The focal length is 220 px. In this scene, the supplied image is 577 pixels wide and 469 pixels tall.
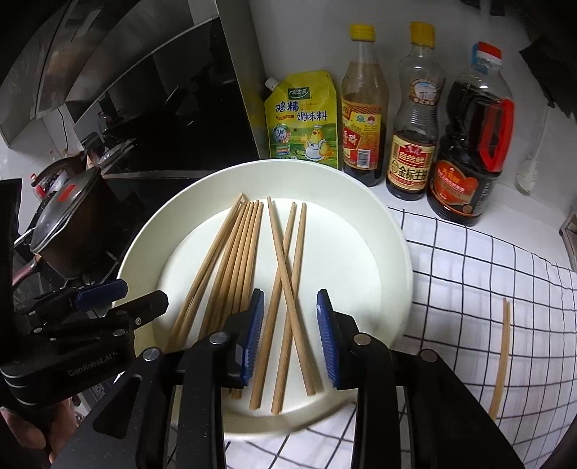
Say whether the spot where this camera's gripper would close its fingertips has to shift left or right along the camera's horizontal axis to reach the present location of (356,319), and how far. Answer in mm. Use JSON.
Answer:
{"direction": "right", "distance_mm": 60}

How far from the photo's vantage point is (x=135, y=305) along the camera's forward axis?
0.117m

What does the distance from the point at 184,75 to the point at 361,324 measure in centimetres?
42.9

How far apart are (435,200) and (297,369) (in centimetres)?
28.6

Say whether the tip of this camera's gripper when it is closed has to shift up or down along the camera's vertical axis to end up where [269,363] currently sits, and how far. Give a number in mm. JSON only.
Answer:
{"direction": "down", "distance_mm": 66}

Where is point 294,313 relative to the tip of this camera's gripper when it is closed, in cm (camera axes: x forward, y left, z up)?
(7.0, -0.3, -2.5)

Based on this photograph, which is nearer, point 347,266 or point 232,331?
point 232,331

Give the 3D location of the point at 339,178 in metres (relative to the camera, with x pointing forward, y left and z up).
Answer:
(0.230, -0.055, 0.074)

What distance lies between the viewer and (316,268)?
0.750 ft

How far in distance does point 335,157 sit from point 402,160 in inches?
4.76

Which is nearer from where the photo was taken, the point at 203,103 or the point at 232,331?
the point at 232,331

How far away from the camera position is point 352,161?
0.986 feet

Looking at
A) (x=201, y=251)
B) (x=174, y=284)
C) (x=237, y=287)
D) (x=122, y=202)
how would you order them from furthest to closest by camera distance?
(x=122, y=202) → (x=201, y=251) → (x=174, y=284) → (x=237, y=287)

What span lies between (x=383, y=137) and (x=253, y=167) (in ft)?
0.600

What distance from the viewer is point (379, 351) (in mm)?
69

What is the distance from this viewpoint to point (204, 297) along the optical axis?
0.227m

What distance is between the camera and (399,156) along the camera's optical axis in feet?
0.836

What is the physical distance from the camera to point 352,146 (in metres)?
0.281

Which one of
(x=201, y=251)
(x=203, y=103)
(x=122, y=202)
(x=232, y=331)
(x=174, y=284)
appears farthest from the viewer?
(x=122, y=202)

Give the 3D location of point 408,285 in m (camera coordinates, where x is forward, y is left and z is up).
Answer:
(0.141, -0.085, -0.028)

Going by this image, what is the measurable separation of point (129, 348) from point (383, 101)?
1.111 ft

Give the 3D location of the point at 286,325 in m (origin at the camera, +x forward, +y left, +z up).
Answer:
(0.194, 0.003, -0.072)

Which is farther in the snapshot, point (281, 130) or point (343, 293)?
point (281, 130)

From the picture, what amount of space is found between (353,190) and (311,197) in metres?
0.068

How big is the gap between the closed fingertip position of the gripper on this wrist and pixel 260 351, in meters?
0.084

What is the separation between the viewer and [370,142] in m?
0.263

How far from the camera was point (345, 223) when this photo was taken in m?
0.256
